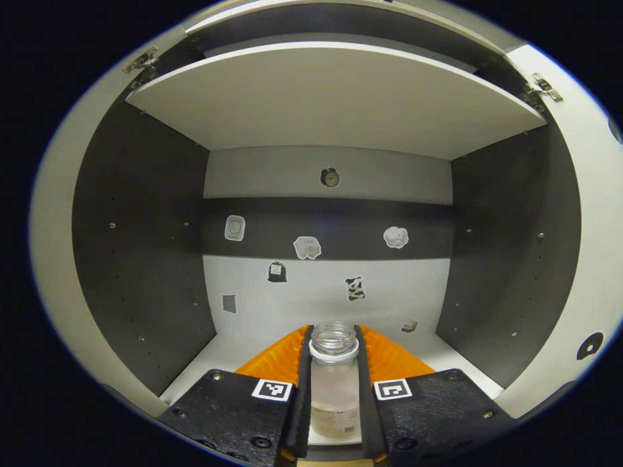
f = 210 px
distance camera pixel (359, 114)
217 millimetres

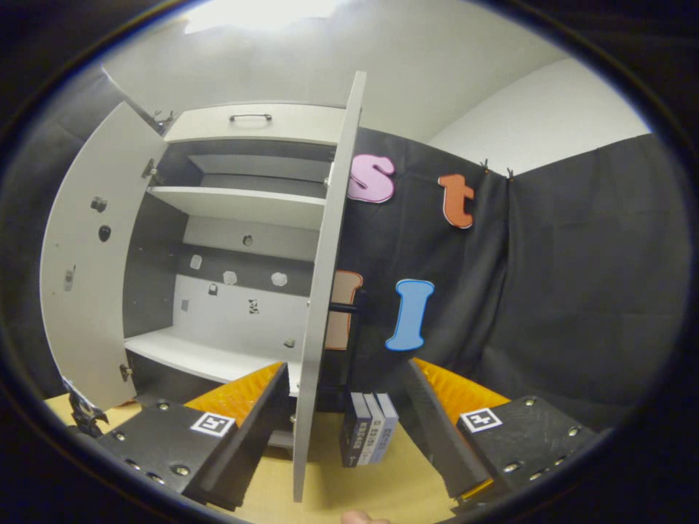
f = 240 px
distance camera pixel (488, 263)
790 millimetres

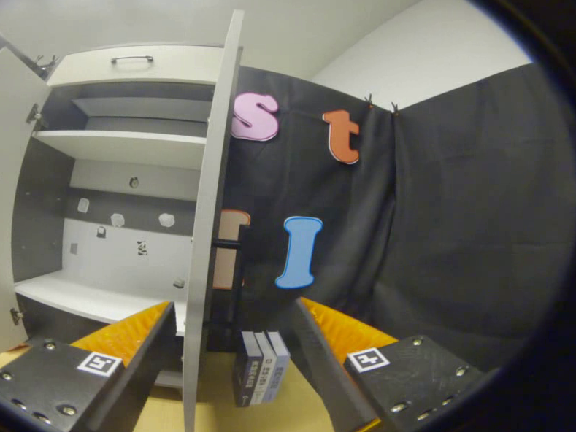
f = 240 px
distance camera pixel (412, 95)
906 millimetres

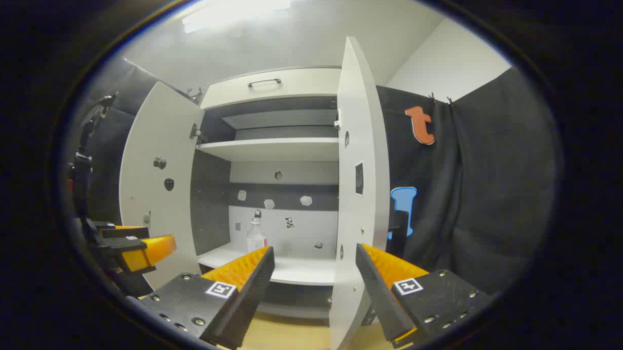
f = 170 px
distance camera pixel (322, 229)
673 millimetres

